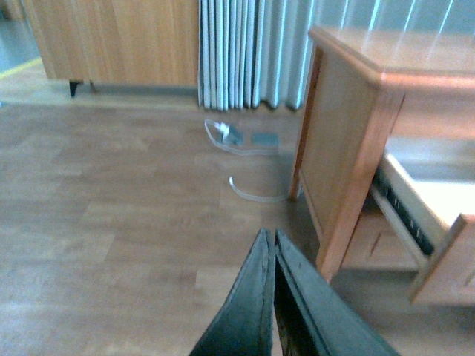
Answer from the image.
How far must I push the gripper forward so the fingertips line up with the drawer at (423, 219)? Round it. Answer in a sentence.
In the pointing direction, the distance still to close between the jaws and the drawer at (423, 219) is 0.22m.
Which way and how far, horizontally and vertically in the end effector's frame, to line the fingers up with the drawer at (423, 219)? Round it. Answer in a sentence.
The sideways and vertical offset from the gripper's axis to the drawer at (423, 219) is 0.22m to the right and 0.15m down.
